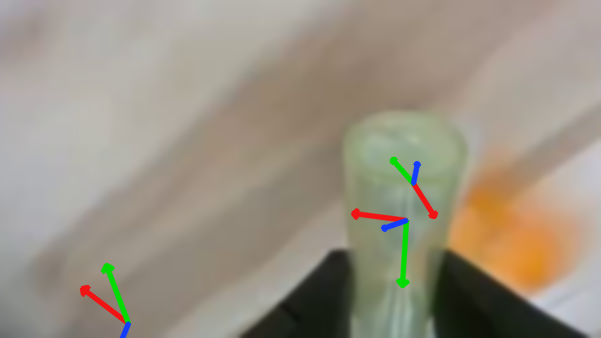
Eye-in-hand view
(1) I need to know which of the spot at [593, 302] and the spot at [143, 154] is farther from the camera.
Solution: The spot at [593, 302].
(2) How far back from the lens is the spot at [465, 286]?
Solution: About 3.1 in.
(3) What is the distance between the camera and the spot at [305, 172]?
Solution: About 6.3 in.
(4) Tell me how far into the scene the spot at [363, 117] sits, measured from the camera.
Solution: About 6.0 in.
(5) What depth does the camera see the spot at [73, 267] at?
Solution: About 6.6 in.
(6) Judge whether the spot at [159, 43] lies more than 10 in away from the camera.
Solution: Nope.
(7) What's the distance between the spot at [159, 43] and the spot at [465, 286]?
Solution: About 4.6 in.
